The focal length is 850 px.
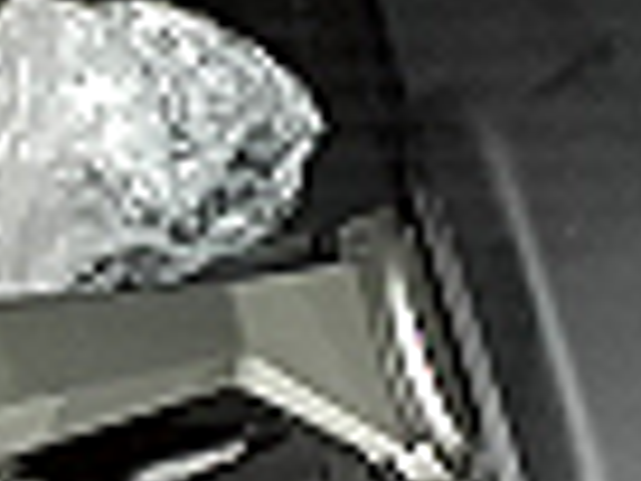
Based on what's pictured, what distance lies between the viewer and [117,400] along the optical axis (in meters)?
0.195

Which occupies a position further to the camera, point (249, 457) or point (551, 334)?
point (551, 334)

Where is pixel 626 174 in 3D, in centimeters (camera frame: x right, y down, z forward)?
(13.6, -2.9, 37.1)

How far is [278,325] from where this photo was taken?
26.4 centimetres

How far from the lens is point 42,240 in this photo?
1.032 feet

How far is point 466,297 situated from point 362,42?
151mm

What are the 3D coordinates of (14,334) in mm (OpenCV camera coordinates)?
(-60, 19, 171)

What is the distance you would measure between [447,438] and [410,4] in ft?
0.722

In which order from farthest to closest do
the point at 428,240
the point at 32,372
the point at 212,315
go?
the point at 428,240
the point at 212,315
the point at 32,372

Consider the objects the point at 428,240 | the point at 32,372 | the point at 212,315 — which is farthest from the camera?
the point at 428,240

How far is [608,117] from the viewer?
37.8 cm

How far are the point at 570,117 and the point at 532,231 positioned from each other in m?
0.055

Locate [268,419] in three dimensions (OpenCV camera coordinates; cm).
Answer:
(-1.6, 5.8, 27.8)

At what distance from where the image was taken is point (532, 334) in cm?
37.4

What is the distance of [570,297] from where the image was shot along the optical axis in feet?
1.217

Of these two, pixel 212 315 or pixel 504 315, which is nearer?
pixel 212 315

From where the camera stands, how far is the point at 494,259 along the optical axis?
386 mm

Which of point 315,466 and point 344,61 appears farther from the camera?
point 344,61

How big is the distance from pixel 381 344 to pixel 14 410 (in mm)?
163

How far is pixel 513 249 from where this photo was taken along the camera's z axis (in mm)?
383

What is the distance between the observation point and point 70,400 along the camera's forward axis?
0.585ft

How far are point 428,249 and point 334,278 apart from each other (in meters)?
0.077

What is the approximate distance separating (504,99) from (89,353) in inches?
10.45
